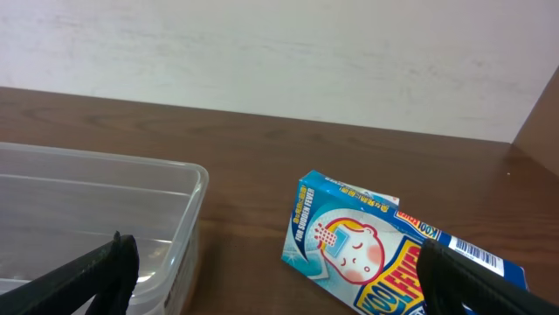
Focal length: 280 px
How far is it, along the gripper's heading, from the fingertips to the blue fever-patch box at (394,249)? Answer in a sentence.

The along-axis distance from the fingertips to the blue fever-patch box at (394,249) works out to 3.8 in.

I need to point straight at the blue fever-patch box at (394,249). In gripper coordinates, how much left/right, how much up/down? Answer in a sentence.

The sideways and vertical offset from the gripper's axis to the blue fever-patch box at (394,249) is 3.5 in right and 3.3 in down.

